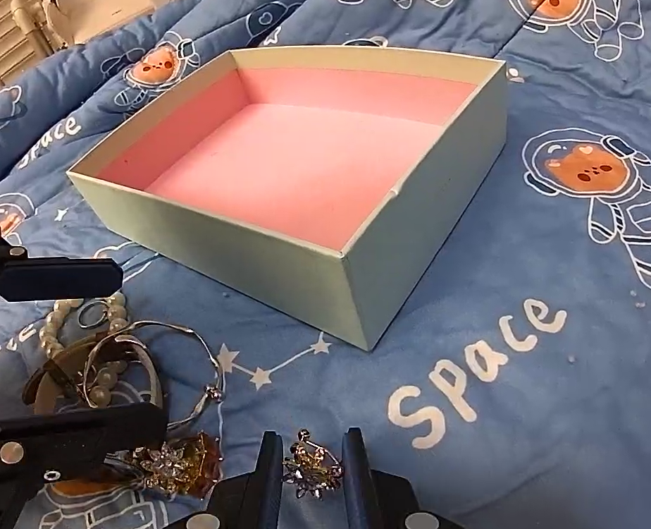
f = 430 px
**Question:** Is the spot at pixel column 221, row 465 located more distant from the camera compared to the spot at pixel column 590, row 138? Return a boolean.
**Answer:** False

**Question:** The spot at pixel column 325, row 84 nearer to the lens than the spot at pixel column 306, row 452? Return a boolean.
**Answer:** False

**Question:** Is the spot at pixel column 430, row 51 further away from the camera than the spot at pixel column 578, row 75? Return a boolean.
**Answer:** False

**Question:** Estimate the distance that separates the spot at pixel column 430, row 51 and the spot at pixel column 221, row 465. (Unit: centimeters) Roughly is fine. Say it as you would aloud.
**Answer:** Twenty-one centimetres

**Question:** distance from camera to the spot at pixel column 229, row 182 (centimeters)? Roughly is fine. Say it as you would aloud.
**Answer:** Twenty-five centimetres

